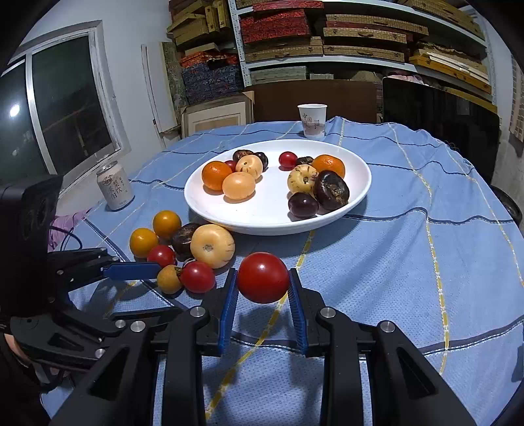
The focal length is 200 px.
### Who is nearer to the camera, the tomato or the paper cup?
the tomato

### Is the plate farther from the camera than the can, or is it the other way around?
the can

### I'm curious how wide the tomato is. I need it in cm. Round it.
~3 centimetres

